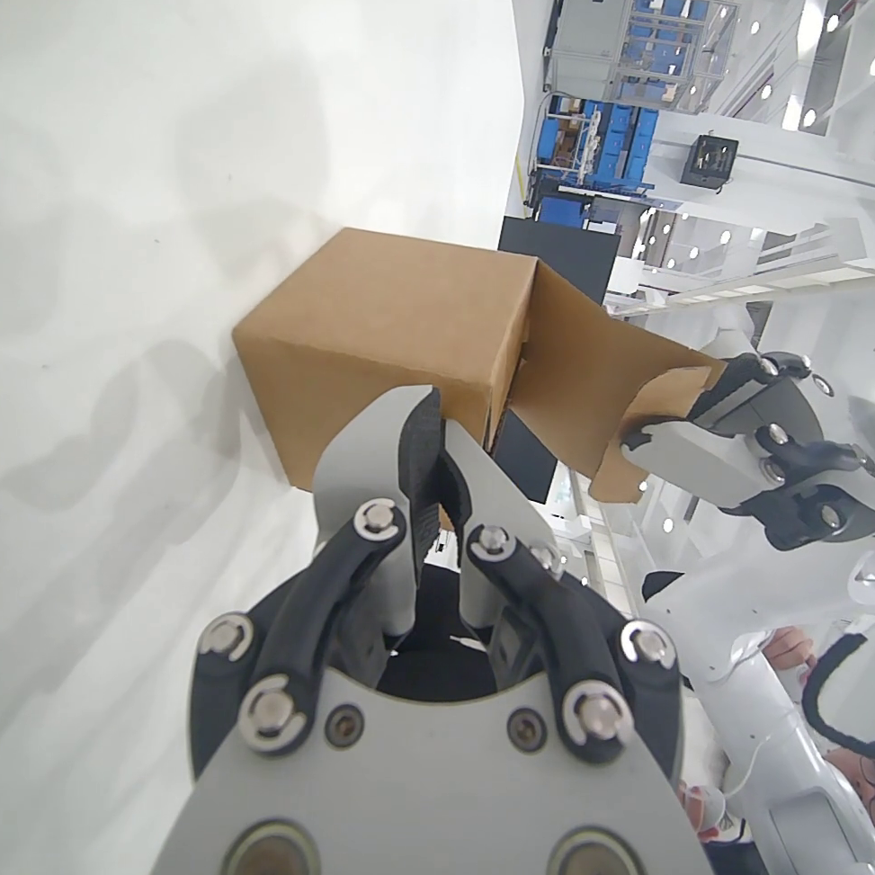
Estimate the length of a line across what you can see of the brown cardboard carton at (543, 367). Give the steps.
True span ≈ 16.0 cm
Edge pixels: (239, 355), (717, 375)
Span in pixels = √((717 - 239)² + (375 - 355)²) = 478 px
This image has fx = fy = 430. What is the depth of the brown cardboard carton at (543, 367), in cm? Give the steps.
Distance from the camera = focal length · true span / span in pixels = 430 · 16.0 / 478 = 14.4 cm
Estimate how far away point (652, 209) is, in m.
6.154
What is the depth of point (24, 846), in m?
0.093
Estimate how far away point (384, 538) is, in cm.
8.3
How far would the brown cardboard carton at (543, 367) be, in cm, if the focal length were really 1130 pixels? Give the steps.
Distance from the camera = focal length · true span / span in pixels = 1130 · 16.0 / 478 = 37.8 cm
